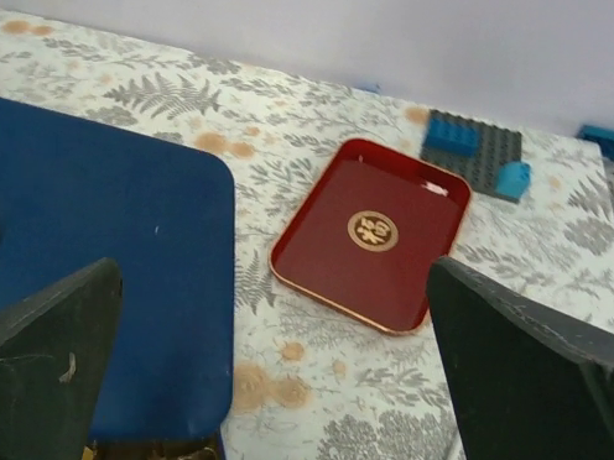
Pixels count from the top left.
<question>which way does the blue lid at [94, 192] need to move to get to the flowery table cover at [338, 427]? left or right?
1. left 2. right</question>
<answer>2.</answer>
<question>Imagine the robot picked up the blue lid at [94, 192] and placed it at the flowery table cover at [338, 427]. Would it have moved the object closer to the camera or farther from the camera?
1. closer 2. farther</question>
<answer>2.</answer>
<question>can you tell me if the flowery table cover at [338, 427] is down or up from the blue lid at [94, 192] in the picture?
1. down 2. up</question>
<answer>1.</answer>
